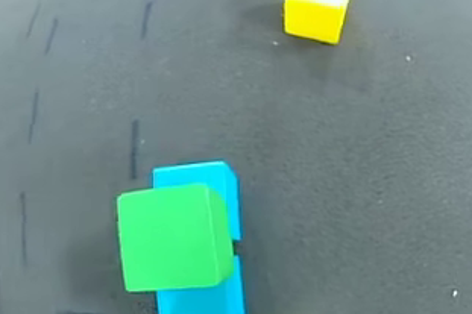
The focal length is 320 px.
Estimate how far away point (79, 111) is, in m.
0.16
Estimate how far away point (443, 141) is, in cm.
15.2
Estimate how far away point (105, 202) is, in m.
0.15
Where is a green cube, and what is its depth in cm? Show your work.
Pixel: (173, 228)
Opposite edges: (169, 188), (180, 288)
Size in the image = √((180 − 169)² + (288 − 188)²) = 101 px
True size ≈ 2.9 cm
Depth = focal length × true size ÷ size in the image = 320 × 2.9 ÷ 101 = 9.2 cm
